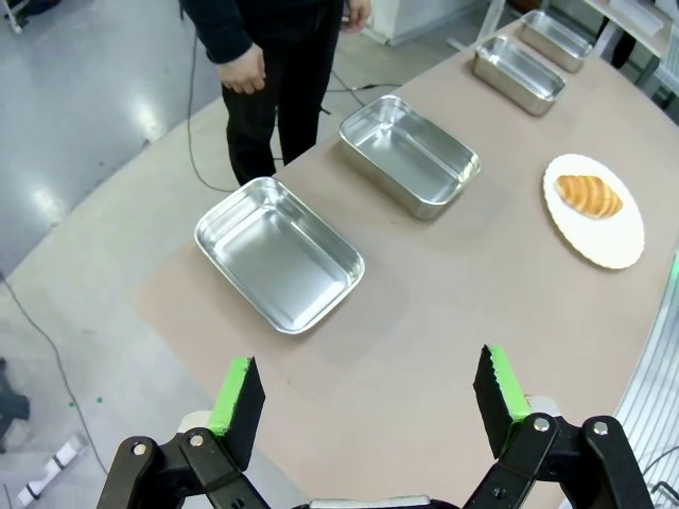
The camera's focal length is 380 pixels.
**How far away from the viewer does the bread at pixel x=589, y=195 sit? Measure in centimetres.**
around 52.2 cm

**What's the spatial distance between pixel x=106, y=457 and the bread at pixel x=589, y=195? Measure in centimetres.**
around 161.4 cm

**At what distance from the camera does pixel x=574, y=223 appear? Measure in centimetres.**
around 53.2 cm

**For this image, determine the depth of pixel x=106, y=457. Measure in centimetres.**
around 110.0 cm

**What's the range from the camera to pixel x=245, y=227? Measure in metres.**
around 0.495 m

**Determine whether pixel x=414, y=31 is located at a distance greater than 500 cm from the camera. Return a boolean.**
false

